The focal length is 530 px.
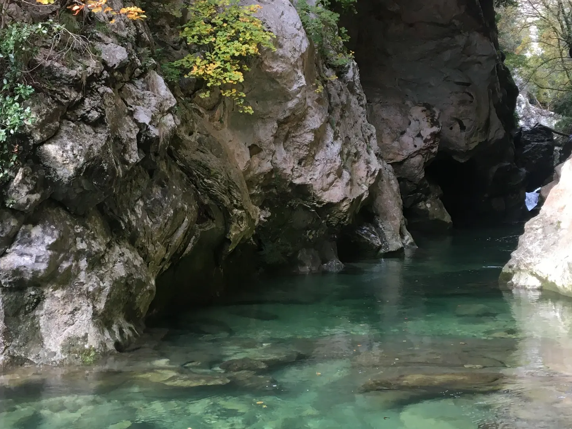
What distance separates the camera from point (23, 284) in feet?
18.3

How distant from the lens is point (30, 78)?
5.64m

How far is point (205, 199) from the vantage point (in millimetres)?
8835

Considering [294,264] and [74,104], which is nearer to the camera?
[74,104]

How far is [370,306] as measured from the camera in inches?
357

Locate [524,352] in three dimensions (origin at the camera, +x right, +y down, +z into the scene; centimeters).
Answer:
(271, 156, 596)

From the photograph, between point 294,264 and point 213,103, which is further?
point 294,264

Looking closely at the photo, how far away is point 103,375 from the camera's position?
5291 millimetres

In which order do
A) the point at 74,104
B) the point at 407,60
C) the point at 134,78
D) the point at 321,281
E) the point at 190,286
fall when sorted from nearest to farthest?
the point at 74,104
the point at 134,78
the point at 190,286
the point at 321,281
the point at 407,60

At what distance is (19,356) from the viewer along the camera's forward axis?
546cm

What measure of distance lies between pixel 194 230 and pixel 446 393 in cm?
500

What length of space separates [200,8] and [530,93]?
116 ft

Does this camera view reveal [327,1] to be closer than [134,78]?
No

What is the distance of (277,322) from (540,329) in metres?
3.61

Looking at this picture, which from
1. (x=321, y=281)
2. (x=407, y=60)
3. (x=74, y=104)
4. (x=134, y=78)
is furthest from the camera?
(x=407, y=60)

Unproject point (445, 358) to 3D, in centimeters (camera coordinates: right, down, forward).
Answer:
(175, 158, 577)

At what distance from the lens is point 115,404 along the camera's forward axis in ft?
15.0

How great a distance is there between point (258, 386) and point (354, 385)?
35.9 inches

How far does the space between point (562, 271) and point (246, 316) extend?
17.8 ft

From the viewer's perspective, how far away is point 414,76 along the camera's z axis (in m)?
20.7

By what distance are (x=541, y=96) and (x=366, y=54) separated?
2616 centimetres

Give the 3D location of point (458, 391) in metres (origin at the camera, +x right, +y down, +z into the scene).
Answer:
(1.53, 1.57, 4.66)

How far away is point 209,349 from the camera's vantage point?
6.39m
